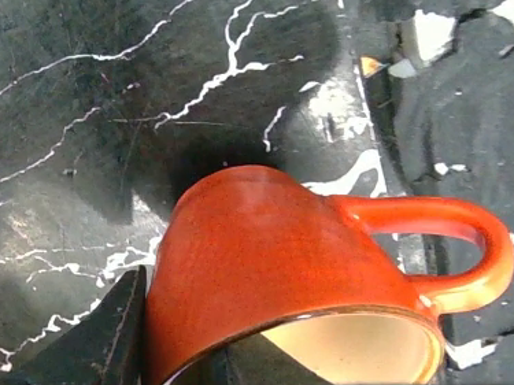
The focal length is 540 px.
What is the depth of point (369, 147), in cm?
15.3
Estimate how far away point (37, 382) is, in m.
0.075
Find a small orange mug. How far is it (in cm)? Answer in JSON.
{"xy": [278, 261], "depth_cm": 10.4}
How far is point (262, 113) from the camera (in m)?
0.141
